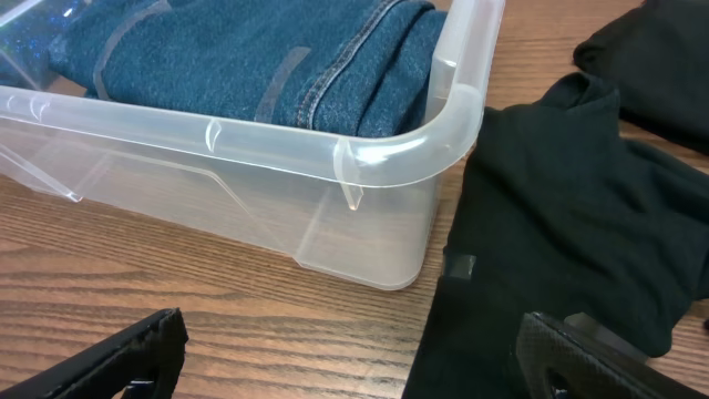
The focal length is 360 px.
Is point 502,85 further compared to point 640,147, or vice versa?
point 502,85

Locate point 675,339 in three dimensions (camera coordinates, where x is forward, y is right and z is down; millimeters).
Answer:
(171, 156, 68)

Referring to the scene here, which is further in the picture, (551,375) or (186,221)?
(186,221)

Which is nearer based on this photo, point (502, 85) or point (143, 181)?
point (143, 181)

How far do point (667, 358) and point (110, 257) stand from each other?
0.33 meters

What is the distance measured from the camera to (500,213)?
0.691ft

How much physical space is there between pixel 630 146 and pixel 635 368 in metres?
0.20

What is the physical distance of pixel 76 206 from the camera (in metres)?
0.29

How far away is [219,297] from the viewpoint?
22.3 centimetres

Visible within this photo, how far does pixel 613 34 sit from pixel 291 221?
281 mm

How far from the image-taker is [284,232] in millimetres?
191

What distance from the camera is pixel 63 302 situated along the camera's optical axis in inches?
9.41

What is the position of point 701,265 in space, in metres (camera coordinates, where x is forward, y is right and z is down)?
(0.176, 0.173, 0.033)

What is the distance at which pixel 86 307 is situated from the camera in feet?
0.77

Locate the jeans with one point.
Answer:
(266, 44)

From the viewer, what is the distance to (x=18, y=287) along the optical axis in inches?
9.89

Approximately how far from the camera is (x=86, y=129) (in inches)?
5.80

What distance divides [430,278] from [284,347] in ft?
0.30
